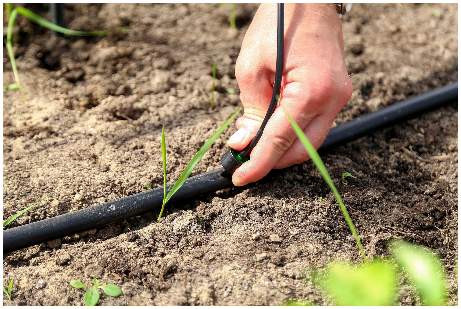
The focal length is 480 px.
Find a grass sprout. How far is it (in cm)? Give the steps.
Position in the image: (325, 177)
Edges: (282, 106), (366, 261)
Apparent size = sqrt((366 - 282)**2 + (261 - 106)**2) = 176 px
Actual size ~ 10.9 cm
Depth = focal length * actual size / apparent size = 480 * 10.9 / 176 = 29.7 cm
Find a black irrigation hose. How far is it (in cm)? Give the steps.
Position in the image: (206, 178)
Edges: (3, 249), (455, 94)
Apparent size = sqrt((455 - 3)**2 + (249 - 94)**2) = 478 px
Actual size ~ 39.7 cm
Depth = focal length * actual size / apparent size = 480 * 39.7 / 478 = 39.9 cm
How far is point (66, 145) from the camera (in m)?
0.455
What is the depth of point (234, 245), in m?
0.371
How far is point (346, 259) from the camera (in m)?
0.365
